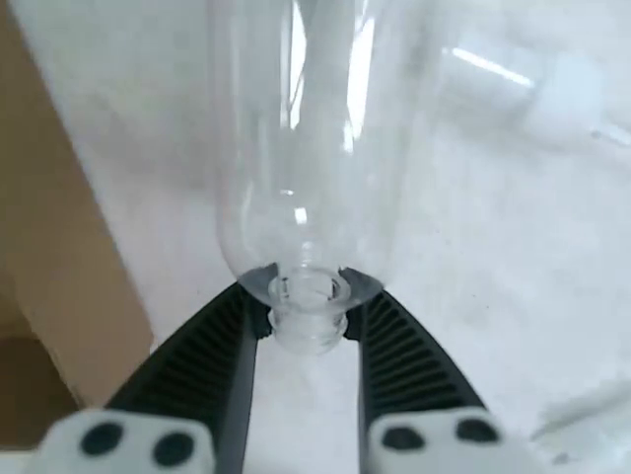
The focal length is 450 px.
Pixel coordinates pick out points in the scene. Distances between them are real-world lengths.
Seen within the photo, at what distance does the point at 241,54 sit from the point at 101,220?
78 mm

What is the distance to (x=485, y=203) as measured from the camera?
0.152 metres

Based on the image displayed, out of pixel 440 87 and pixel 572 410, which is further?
pixel 572 410

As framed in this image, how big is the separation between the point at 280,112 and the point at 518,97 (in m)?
0.071

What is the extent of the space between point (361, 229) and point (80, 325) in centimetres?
9.5

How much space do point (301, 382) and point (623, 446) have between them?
155 mm

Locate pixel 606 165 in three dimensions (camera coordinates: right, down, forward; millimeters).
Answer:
(94, -21, 142)

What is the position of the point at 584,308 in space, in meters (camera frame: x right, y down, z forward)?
(0.104, 0.030, 0.171)

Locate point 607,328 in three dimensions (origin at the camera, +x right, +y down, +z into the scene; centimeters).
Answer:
(11.6, 3.8, 17.5)

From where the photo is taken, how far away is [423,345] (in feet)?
0.333

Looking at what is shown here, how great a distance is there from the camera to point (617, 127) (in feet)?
0.447

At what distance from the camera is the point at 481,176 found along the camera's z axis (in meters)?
0.147

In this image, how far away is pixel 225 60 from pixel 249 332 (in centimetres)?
8.0

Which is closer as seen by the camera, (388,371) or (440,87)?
(388,371)

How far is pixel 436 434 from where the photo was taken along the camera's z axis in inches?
2.98

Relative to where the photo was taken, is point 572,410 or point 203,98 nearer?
point 203,98

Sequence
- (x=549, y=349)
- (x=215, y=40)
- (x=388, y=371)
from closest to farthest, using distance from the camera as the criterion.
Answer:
(x=388, y=371), (x=215, y=40), (x=549, y=349)

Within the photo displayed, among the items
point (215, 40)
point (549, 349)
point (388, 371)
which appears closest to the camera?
point (388, 371)

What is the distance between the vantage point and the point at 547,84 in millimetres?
131

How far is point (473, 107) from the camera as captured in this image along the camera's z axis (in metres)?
0.136

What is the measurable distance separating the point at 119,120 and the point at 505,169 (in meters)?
0.125

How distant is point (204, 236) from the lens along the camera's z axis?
16.6 centimetres

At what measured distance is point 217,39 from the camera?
5.16 inches
